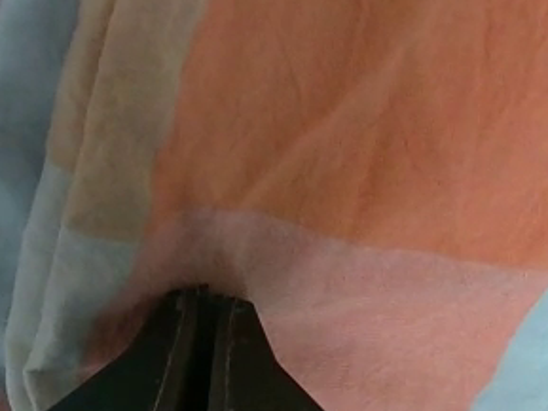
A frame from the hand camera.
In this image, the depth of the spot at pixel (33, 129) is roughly 114 millimeters.
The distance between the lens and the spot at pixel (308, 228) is 138 millimeters.
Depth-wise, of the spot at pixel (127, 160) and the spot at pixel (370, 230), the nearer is the spot at pixel (127, 160).
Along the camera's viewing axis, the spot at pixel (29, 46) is 107 millimeters out.
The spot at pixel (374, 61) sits 123 millimeters from the camera.
